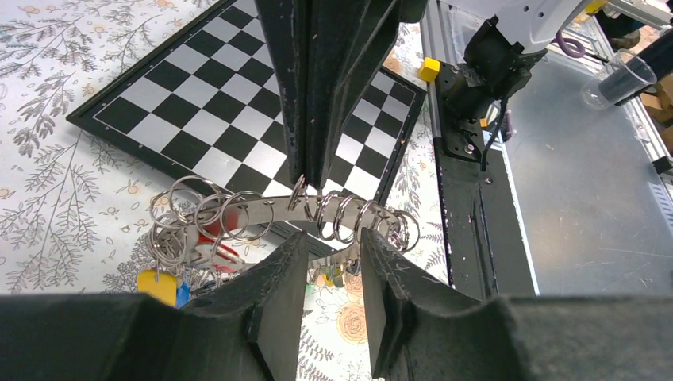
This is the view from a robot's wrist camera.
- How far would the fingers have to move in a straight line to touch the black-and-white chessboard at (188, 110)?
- 28.8 cm
